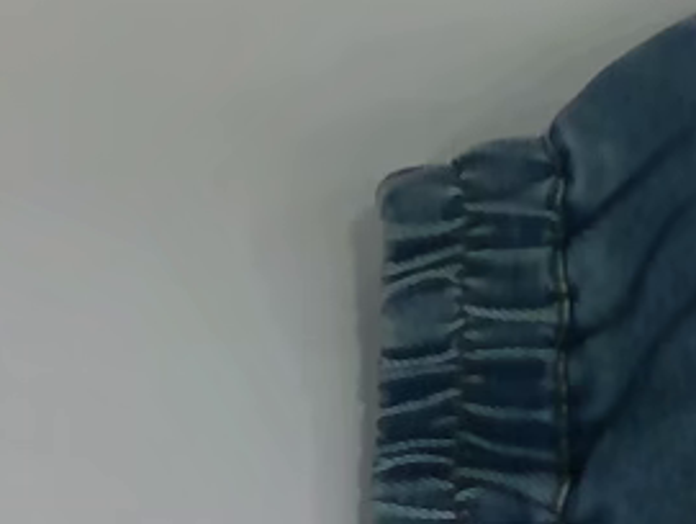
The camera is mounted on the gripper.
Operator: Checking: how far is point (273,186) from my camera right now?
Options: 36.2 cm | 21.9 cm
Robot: 36.2 cm
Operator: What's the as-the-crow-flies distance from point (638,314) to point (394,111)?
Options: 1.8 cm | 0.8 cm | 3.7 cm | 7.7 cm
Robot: 7.7 cm
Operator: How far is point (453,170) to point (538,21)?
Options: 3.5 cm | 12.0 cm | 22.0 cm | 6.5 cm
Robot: 6.5 cm
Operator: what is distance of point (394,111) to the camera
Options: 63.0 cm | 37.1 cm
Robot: 37.1 cm
